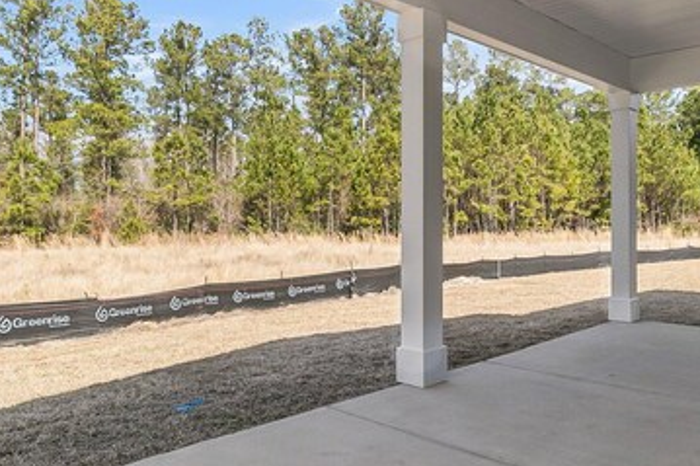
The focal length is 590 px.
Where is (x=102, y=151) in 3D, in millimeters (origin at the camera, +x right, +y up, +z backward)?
(-3535, 1192, -9084)

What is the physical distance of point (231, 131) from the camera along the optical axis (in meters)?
10.8

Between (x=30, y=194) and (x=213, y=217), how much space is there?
258cm

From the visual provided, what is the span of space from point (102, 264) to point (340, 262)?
378 centimetres

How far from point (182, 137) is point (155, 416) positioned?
23.0 ft

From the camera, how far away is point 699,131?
22126mm

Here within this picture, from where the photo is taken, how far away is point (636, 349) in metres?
4.76

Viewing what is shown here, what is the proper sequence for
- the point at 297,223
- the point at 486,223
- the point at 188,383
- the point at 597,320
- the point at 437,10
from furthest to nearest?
the point at 486,223 > the point at 297,223 > the point at 597,320 > the point at 188,383 > the point at 437,10

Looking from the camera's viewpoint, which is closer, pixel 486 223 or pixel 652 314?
pixel 652 314

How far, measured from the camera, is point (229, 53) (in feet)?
37.5

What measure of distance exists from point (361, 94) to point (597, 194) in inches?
325

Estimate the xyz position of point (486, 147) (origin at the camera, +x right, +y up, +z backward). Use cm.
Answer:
(332, 206, -1388)

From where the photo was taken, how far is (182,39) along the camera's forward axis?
10734 mm

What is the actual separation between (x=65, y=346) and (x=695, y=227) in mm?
19232

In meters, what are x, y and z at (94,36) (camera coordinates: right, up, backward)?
(-3.80, 2.98, -9.46)

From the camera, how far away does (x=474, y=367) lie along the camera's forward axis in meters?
4.43

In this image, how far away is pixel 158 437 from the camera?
3.47 meters

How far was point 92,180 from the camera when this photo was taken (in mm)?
8956

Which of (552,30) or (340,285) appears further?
(340,285)

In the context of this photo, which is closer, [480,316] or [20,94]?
[480,316]

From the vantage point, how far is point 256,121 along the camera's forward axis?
10884mm

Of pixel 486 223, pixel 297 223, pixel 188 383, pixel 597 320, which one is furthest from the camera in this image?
pixel 486 223

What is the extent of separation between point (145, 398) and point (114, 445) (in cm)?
92
